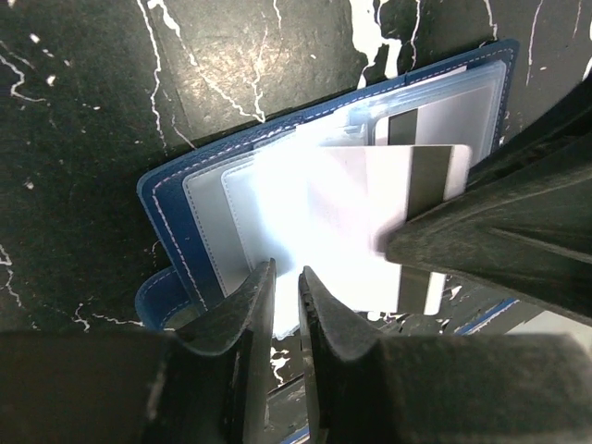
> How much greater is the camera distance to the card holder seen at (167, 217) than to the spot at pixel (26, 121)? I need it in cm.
2.6 centimetres
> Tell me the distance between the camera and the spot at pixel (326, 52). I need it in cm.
11.7 centimetres
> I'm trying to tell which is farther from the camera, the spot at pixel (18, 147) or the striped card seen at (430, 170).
the striped card seen at (430, 170)
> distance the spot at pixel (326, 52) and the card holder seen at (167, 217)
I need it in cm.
7.4 centimetres
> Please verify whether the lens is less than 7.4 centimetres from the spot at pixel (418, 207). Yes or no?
no
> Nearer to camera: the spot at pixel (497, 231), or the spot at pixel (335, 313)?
the spot at pixel (335, 313)
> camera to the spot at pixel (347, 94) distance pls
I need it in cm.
12.8 centimetres
